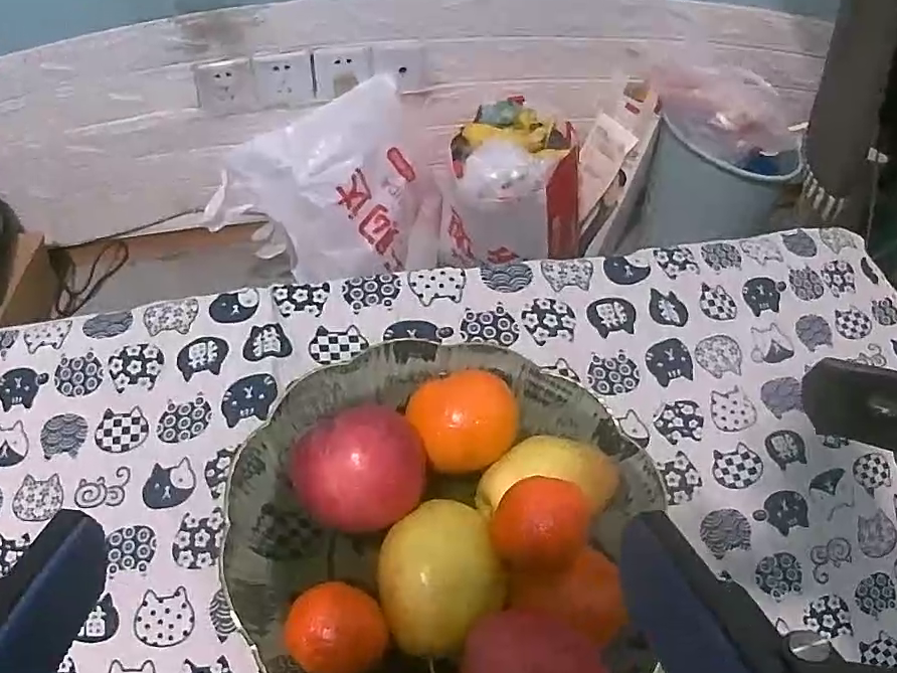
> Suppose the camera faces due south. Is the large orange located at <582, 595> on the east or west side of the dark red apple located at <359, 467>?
West
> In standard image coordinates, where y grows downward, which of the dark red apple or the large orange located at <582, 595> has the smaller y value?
The dark red apple
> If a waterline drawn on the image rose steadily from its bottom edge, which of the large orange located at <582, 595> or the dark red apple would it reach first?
The large orange
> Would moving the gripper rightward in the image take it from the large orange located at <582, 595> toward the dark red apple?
No
